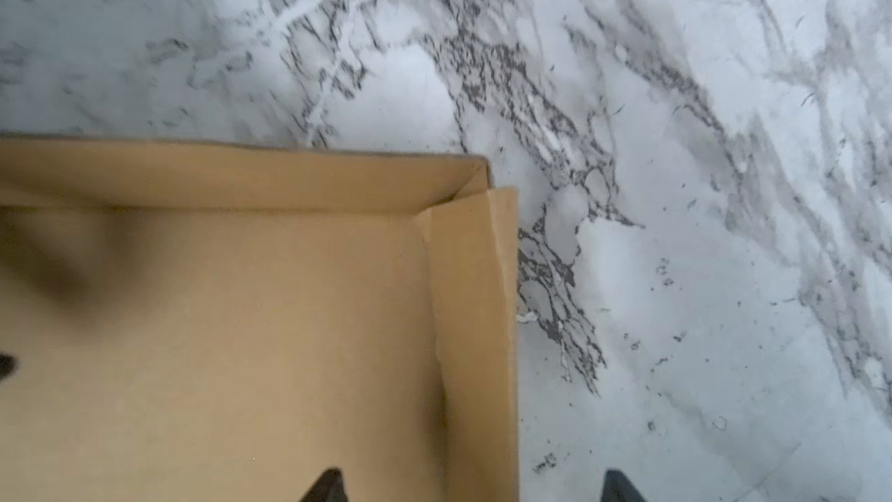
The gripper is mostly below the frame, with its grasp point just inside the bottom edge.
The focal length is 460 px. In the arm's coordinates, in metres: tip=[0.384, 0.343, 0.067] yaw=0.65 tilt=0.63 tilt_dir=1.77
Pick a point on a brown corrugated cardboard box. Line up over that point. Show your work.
Brown corrugated cardboard box: at (252, 314)
Spot straight below the gripper: (423, 428)
Gap right in the image: about -0.049 m
Gap up in the image: about 0.033 m
Image right, in the arm's axes = (cos(yaw), sin(yaw)) = (cos(0.65), sin(0.65)) = (0.796, 0.605)
Image up, in the arm's axes = (-sin(yaw), cos(yaw)) = (-0.605, 0.796)
Move = gap right * image right + gap up * image up = -0.049 * (0.796, 0.605) + 0.033 * (-0.605, 0.796) = (-0.059, -0.003) m
Target = tip + move = (0.384, 0.343) + (-0.059, -0.003) = (0.325, 0.340) m
Distance to move = sqrt((-0.059)^2 + (-0.003)^2) = 0.059 m
Lined up to begin with (within 0.02 m)? 0.059 >= 0.02, so no
